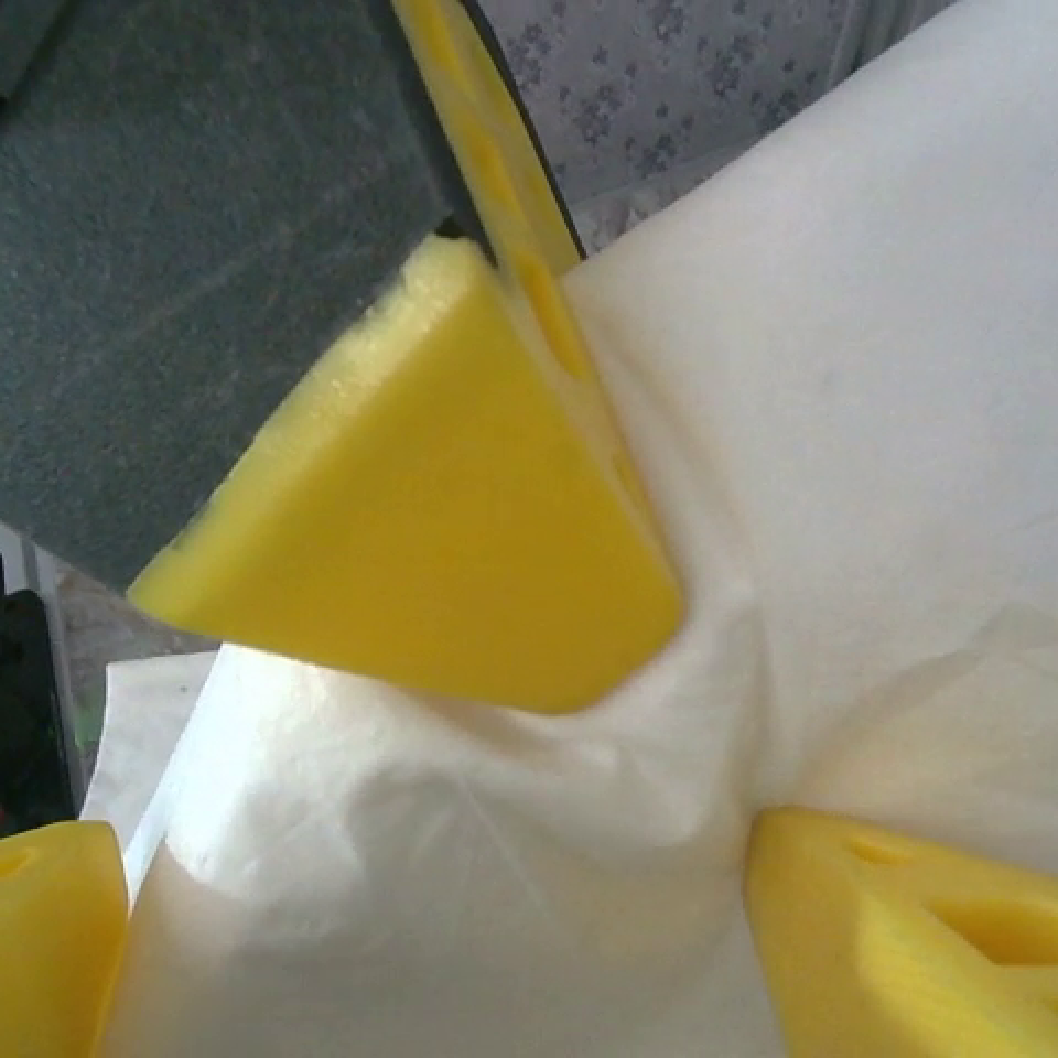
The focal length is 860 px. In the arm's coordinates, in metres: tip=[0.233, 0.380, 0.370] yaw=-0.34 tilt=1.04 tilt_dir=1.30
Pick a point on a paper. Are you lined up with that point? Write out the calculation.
Paper: pixel (909, 441)
Spot straight below the gripper: (435, 855)
Error right in the picture ≈ 0.046 m
Error up in the picture ≈ 0.026 m
Picture right, in the arm's axes = (cos(yaw), sin(yaw)) = (cos(-0.34), sin(-0.34)) = (0.943, -0.333)
Picture up, in the arm's axes = (-sin(yaw), cos(yaw)) = (0.333, 0.943)
Move = error right × picture right + error up × picture up = 0.046 × (0.943, -0.333) + 0.026 × (0.333, 0.943) = (0.052, 0.009) m
Target = tip + move = (0.233, 0.380) + (0.052, 0.009) = (0.285, 0.389) m
Distance to move = √(0.052² + 0.009²) = 0.053 m
Lined up (within 0.02 m)? 0.053 ≥ 0.02, so no
